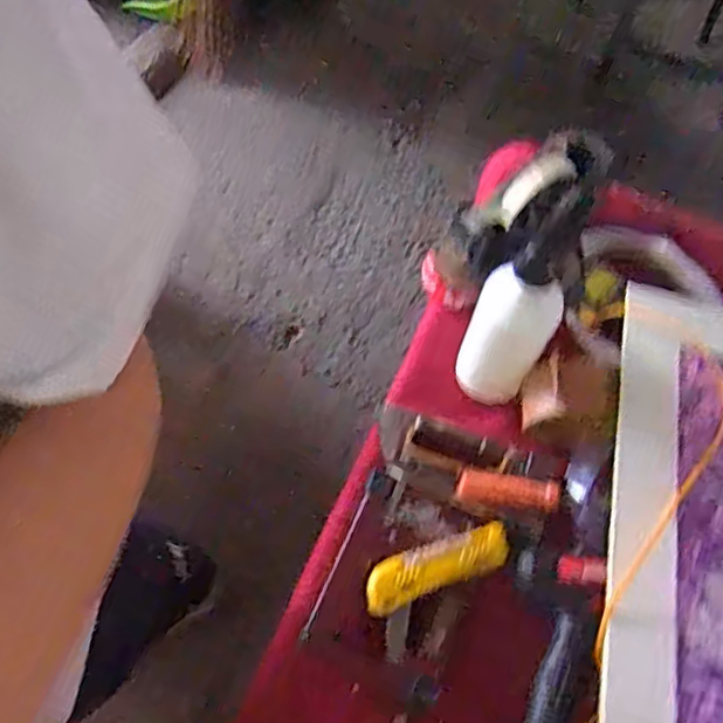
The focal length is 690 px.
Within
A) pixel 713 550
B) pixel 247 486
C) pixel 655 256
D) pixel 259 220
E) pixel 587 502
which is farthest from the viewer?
pixel 259 220

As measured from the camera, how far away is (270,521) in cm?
69.6

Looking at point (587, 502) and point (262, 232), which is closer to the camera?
point (587, 502)

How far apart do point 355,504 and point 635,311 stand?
313 millimetres

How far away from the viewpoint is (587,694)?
1.729ft

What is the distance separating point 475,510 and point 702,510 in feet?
0.602

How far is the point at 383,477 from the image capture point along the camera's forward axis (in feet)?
2.093

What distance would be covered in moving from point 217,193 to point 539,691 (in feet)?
4.778

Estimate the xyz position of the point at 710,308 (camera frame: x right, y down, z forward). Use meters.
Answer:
(0.330, -0.050, 0.657)

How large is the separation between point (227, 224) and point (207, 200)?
0.245ft

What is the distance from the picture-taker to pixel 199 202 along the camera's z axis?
164.6 centimetres

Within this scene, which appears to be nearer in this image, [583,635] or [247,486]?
[583,635]

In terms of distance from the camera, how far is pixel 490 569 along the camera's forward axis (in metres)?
0.590

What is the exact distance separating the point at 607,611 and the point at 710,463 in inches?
6.11

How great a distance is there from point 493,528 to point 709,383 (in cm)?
22.3

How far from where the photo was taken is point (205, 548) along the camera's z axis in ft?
2.265

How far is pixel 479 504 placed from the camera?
0.623 m

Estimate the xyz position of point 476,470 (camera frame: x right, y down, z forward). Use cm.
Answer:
(10.6, 10.0, 63.6)

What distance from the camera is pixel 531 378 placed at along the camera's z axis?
628 mm

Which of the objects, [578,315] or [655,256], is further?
[655,256]

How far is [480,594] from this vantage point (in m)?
0.580

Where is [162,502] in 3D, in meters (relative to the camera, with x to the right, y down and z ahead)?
(-0.200, 0.141, 0.697)

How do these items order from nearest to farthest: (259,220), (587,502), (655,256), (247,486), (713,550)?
(713,550) < (587,502) < (247,486) < (655,256) < (259,220)
